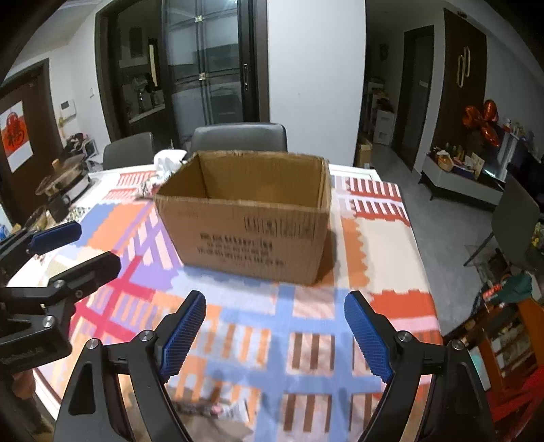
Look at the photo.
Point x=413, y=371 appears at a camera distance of 0.051 meters.
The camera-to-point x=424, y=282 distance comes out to 0.309 meters.
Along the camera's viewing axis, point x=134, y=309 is 0.283 meters out.
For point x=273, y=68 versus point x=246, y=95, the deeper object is point x=246, y=95.
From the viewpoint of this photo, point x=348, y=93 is 1.050 meters away.
